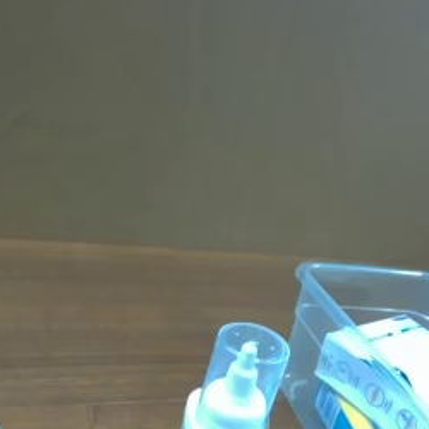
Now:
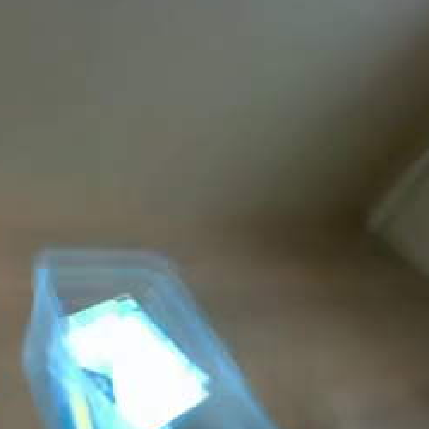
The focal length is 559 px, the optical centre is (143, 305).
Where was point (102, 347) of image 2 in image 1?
[386, 350]
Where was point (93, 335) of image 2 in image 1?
[375, 343]
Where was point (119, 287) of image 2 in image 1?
[392, 306]
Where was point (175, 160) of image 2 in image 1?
[423, 211]
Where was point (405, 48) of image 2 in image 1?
out of view
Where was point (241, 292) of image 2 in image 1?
out of view
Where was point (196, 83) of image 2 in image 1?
out of view
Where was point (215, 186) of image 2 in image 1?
out of view
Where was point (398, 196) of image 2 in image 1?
out of view
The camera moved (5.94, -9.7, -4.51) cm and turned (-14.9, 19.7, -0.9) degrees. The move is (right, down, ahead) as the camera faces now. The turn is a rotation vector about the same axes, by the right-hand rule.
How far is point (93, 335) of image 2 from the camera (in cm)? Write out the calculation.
Same point in image 1: (375, 343)
Lens distortion: small
With the camera's turn undone = (375, 343) rotated by (14.9, -19.7, 0.9) degrees = (172, 199)
Disparity in y = 199 - 335 = -136 px
Pixels from centre = 199 - 305 = -106 px
Depth = (focal length · move down - pixels from centre · move ahead) / disparity = (559 · (-9.7) - (-106) · (-4.51)) / (-136) = (-5422.3 - 478.06) / (-136) = -5900.36 / (-136) = 43.4 cm
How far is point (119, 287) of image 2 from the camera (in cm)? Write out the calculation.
Same point in image 1: (392, 306)
Lens distortion: small
With the camera's turn undone = (392, 306) rotated by (14.9, -19.7, 0.9) degrees = (190, 165)
Disparity in y = 165 - 287 = -122 px
Pixels from centre = 165 - 305 = -140 px
Depth = (focal length · move down - pixels from centre · move ahead) / disparity = (559 · (-9.7) - (-140) · (-4.51)) / (-122) = (-5422.3 - 631.4) / (-122) = -6053.7 / (-122) = 49.6 cm
